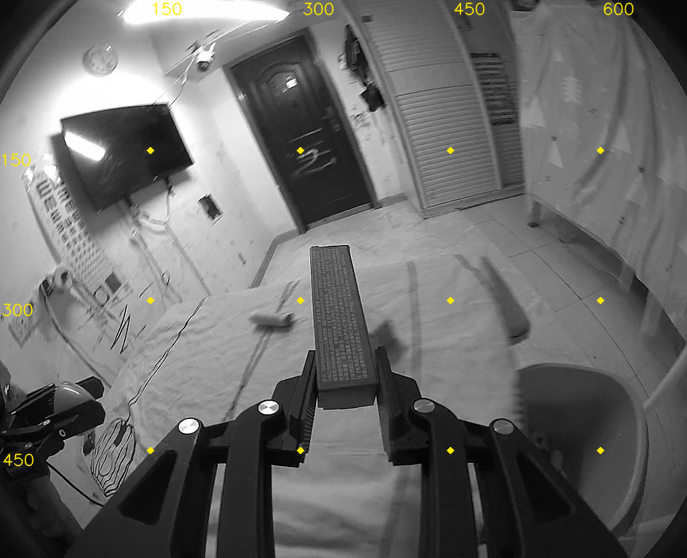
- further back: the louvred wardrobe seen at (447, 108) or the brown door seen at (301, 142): brown door
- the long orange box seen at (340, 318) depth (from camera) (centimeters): 12
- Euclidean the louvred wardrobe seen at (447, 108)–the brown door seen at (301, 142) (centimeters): 138
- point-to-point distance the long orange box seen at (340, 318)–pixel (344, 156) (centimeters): 255
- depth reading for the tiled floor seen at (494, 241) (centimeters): 150
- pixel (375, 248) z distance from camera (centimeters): 195
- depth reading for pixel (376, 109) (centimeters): 163
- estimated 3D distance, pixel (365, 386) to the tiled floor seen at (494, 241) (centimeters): 174
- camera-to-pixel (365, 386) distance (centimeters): 10
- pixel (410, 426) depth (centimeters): 8
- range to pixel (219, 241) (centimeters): 172
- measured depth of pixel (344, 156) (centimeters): 230
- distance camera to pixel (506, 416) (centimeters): 13
